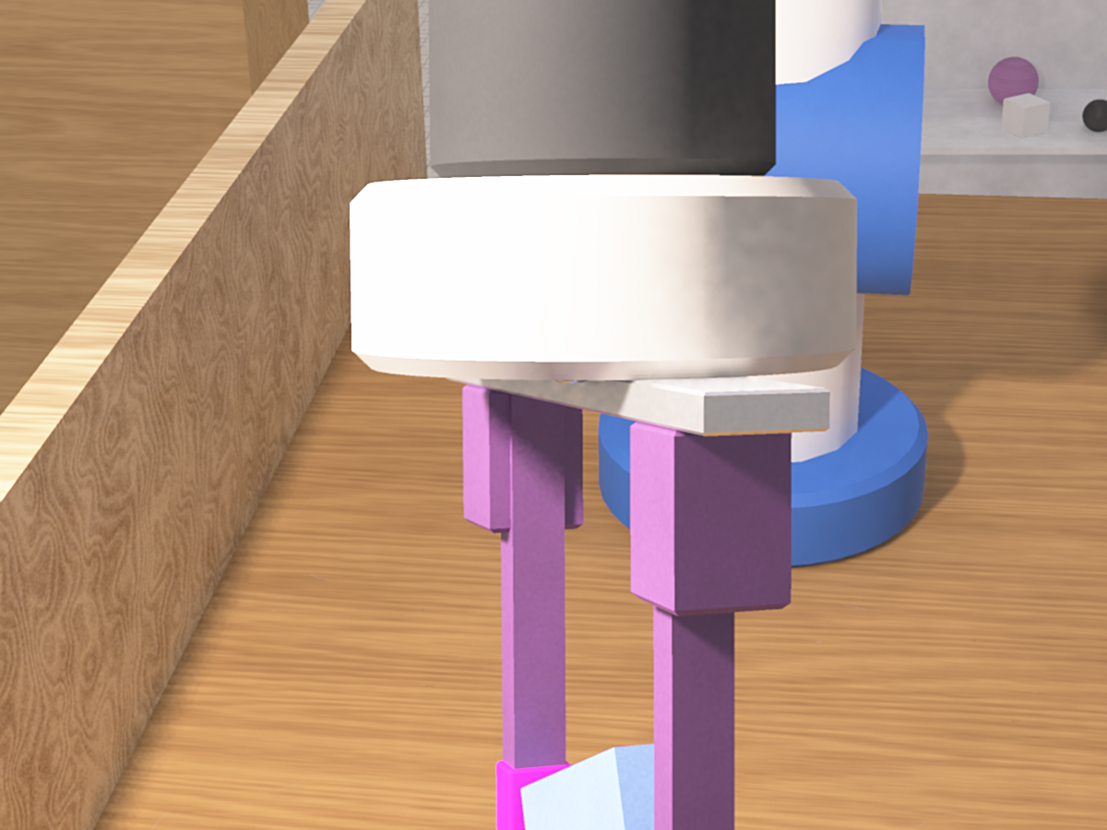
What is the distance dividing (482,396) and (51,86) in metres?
1.653

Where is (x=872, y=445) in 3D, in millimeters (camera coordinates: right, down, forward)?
(132, 13, 843)

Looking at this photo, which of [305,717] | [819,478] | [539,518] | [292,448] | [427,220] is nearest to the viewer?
[427,220]

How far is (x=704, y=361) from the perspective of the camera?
0.300 meters

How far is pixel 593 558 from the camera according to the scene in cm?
83.6

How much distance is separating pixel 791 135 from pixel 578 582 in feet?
0.653

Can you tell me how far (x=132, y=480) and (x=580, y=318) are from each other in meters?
0.447

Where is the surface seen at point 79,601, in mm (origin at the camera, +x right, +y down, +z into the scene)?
(-156, 61, 668)

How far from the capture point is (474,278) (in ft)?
0.989

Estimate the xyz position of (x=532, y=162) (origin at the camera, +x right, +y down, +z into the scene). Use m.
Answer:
(-0.003, -0.039, 0.311)

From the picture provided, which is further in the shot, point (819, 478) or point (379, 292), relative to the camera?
point (819, 478)

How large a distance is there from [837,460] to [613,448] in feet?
0.305

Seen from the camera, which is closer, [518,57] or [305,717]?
[518,57]

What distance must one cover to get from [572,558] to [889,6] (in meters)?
2.066

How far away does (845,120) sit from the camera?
75.7 centimetres

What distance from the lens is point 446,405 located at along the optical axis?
95.9 cm

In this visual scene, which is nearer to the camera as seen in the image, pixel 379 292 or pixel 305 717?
pixel 379 292

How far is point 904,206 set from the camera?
75.7 centimetres

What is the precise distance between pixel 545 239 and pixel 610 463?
21.88 inches

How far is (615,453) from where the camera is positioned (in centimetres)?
84.7

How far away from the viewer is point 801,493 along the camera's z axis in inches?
31.90

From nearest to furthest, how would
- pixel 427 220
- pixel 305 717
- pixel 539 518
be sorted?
pixel 427 220
pixel 539 518
pixel 305 717

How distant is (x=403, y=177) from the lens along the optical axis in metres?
1.158
